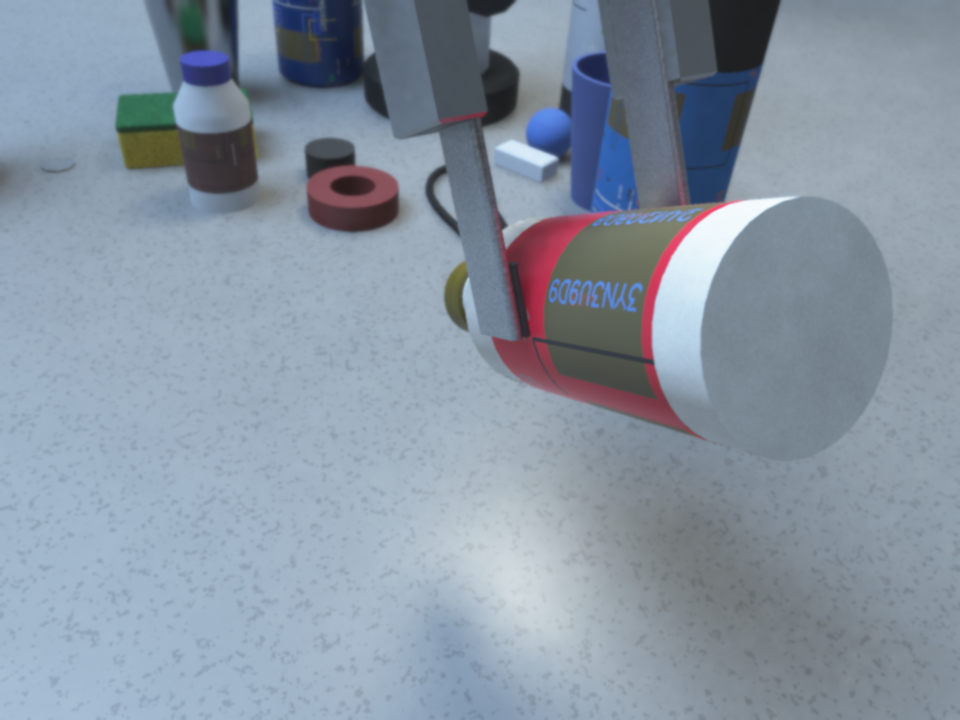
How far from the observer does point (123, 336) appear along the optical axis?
0.436 meters

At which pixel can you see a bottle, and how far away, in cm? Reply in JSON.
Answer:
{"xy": [215, 135], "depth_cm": 51.4}

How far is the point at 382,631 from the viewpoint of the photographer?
304 mm

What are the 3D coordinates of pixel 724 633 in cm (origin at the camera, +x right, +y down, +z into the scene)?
(9.7, 10.9, 31.2)

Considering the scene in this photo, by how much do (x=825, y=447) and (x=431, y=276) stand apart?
1.156 ft

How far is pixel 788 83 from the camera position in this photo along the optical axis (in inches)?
32.91

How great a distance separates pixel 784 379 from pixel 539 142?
19.51 inches

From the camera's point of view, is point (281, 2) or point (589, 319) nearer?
point (589, 319)

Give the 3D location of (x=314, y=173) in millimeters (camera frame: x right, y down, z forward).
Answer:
(-124, -140, 588)

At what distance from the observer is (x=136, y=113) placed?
587 mm

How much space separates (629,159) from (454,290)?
17.9cm

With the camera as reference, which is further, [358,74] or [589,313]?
[358,74]

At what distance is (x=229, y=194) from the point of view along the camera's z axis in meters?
0.541

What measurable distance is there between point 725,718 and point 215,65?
0.460 meters

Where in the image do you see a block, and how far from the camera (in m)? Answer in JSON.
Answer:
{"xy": [526, 161], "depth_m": 0.613}

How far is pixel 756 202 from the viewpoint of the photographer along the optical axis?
0.547 feet

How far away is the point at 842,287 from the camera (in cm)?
17.1

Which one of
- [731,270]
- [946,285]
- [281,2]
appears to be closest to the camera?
[731,270]

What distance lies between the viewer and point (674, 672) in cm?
29.8
